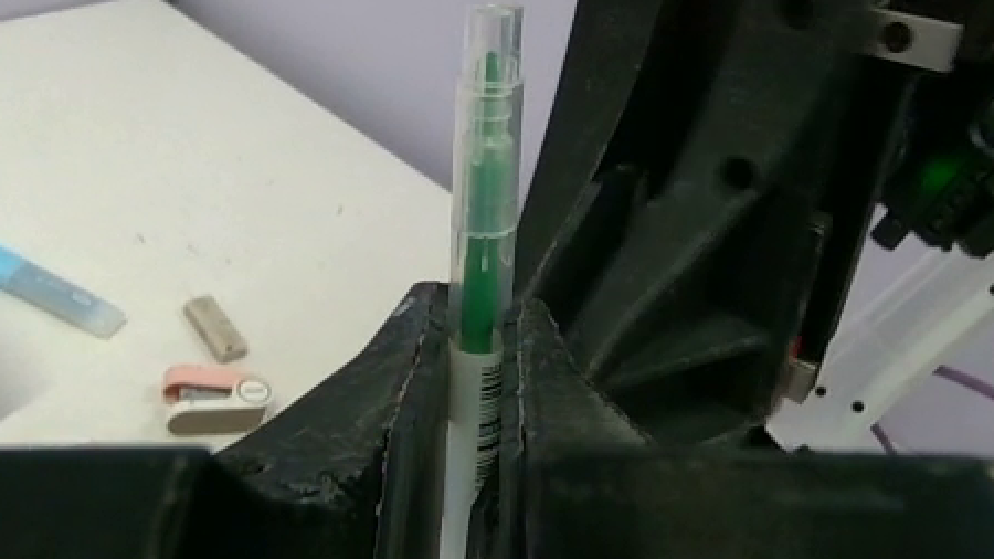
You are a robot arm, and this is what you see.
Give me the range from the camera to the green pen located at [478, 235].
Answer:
127 millimetres.
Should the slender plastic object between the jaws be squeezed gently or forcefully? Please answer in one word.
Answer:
Gently
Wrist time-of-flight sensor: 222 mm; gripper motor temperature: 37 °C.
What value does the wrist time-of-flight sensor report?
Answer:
It reports 222 mm.
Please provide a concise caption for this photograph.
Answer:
A black gripper holds a green marker upright beside a white table with a few small items on it.
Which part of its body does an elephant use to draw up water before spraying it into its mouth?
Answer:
An elephant uses its trunk to draw up water.
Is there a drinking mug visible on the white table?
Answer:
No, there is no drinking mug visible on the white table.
